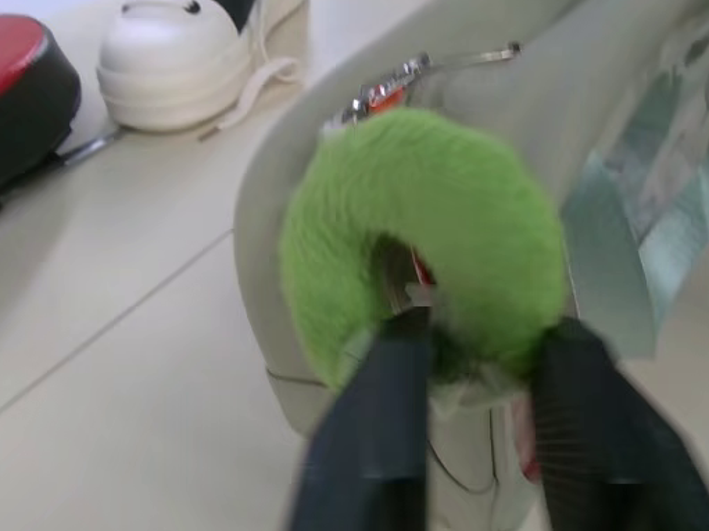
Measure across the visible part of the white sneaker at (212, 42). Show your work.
Real span ≈ 15.9 cm
Opposite edges: (101, 42), (307, 42)
Apparent span = 307 - 101 = 206 px
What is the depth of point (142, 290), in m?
0.289
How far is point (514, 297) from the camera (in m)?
0.081
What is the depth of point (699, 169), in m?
0.223
